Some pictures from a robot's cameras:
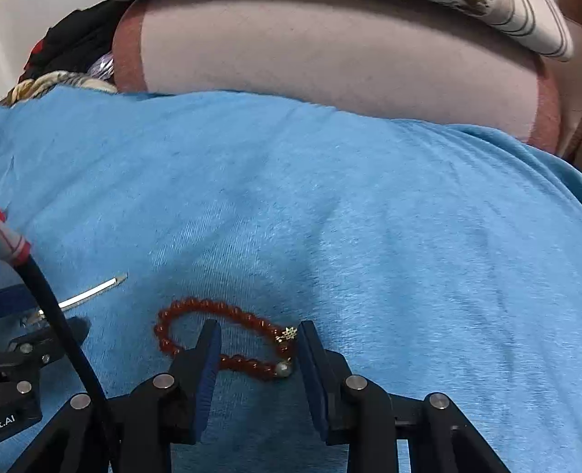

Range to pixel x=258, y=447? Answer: 10.0 centimeters.
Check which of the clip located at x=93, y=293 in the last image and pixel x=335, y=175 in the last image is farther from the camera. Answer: Pixel x=335, y=175 in the last image sits farther back.
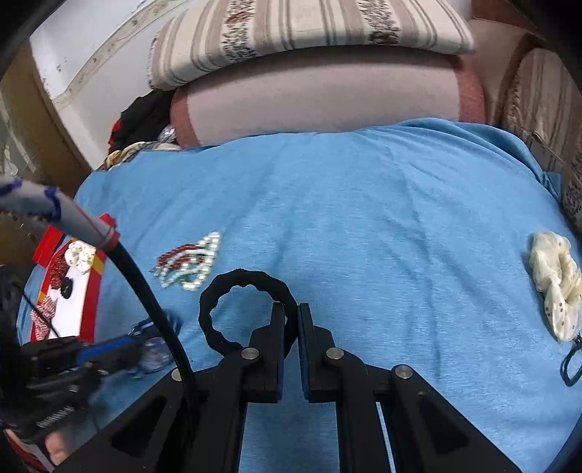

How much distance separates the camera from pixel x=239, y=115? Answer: About 42.6 centimeters from the camera.
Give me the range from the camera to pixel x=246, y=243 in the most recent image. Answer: Roughly 24.7 centimeters from the viewpoint.
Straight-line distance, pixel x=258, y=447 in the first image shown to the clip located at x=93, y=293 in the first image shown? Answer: It comes to 13.1 centimeters.
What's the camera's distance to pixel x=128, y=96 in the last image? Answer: Approximately 60.7 centimeters.
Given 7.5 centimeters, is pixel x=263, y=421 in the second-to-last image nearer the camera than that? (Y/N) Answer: N
